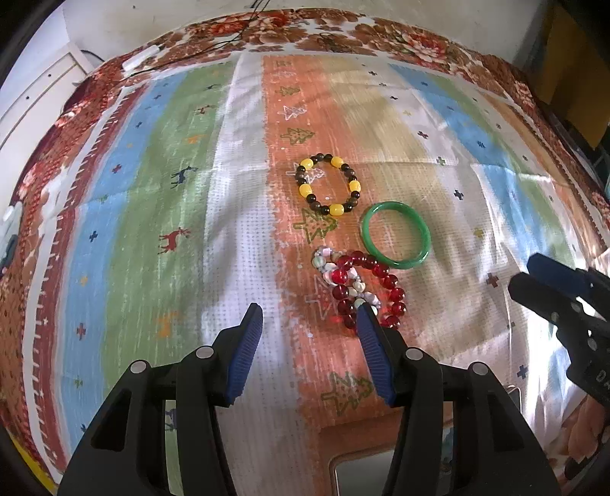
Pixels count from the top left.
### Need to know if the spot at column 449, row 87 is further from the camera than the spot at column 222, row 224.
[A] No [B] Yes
B

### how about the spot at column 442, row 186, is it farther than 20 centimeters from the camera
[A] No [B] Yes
B

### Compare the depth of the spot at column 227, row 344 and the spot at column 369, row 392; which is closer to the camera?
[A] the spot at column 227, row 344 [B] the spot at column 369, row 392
A

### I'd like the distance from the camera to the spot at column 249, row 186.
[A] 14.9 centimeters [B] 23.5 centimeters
B

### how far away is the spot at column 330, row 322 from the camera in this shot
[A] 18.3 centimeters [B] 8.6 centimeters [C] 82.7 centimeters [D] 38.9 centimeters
A

